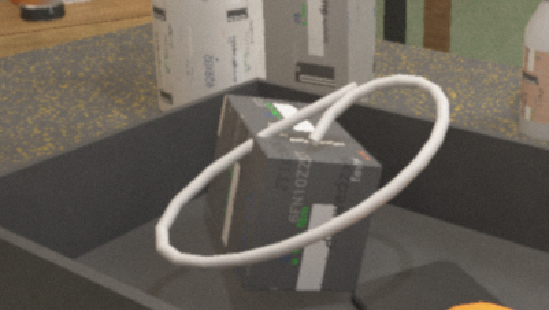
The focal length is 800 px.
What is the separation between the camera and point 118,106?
0.816 meters

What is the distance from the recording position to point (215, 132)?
2.008ft

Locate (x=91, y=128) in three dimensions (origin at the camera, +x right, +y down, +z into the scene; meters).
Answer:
(-0.163, -0.026, 0.764)

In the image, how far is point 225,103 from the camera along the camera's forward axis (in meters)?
0.546

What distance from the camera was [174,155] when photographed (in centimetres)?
58.6

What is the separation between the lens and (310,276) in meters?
0.461

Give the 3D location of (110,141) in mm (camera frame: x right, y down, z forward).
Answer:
(-104, -9, 540)

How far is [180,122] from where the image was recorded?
58.2 centimetres

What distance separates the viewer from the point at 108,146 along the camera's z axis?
540 mm

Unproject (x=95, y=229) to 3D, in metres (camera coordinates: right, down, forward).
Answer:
(-0.113, 0.047, 0.549)

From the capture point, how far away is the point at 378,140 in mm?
573

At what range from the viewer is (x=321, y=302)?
0.479 meters
